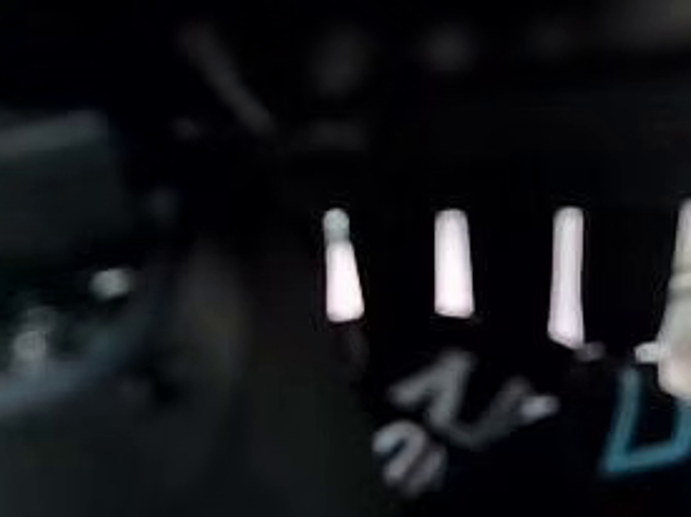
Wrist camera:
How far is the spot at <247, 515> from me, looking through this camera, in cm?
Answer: Somewhere near 6.7 cm.
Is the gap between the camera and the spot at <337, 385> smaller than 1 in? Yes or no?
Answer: no
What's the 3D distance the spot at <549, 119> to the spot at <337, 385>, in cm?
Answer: Roughly 3.2 cm in a straight line.
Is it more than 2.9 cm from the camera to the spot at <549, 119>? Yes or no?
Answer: yes
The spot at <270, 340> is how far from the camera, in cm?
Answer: Estimated at 6.7 cm.
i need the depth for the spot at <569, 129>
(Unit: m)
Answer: That's 0.061 m.
